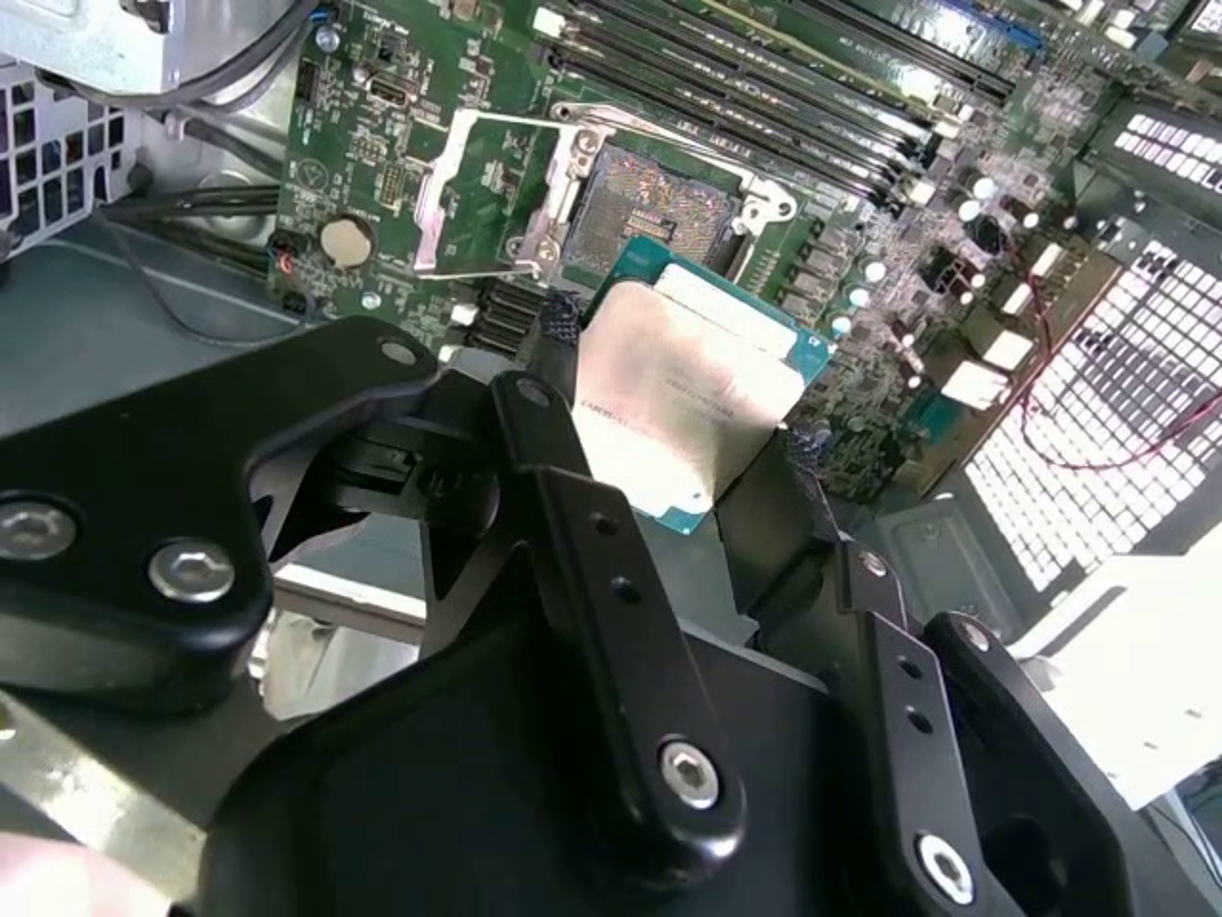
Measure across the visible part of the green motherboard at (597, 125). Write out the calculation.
Real size ~ 27.4 cm
Edge pixels: (334, 31), (1005, 270)
Size in the image = sqrt((1005 - 334)**2 + (270 - 31)**2) = 712 px
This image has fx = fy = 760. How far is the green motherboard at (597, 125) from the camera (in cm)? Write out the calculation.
Depth = focal length * real size / size in the image = 760 * 27.4 / 712 = 29.2 cm
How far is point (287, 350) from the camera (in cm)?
9.3
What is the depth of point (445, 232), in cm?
31.0
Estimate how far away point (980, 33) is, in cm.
26.2
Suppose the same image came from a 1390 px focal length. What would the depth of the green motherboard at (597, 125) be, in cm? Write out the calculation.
Depth = focal length * real size / size in the image = 1390 * 27.4 / 712 = 53.5 cm
